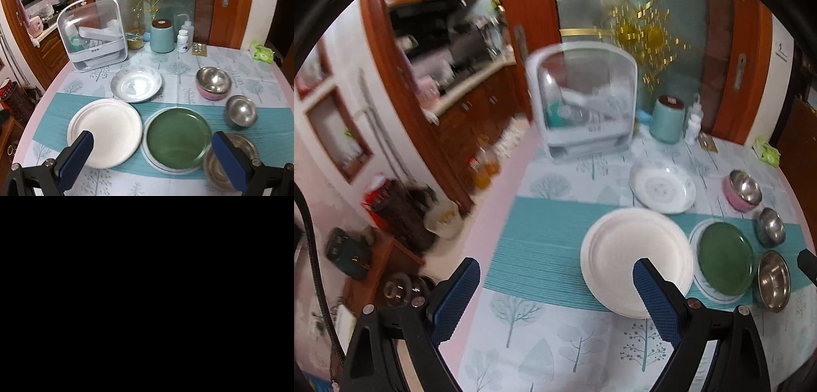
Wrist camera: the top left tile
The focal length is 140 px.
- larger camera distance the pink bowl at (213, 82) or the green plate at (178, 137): pink bowl
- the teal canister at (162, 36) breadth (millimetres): 103
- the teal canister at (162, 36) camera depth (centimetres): 57.8
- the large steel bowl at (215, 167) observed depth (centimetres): 29.4
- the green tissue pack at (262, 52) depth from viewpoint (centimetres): 57.0
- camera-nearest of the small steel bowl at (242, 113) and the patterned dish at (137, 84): small steel bowl
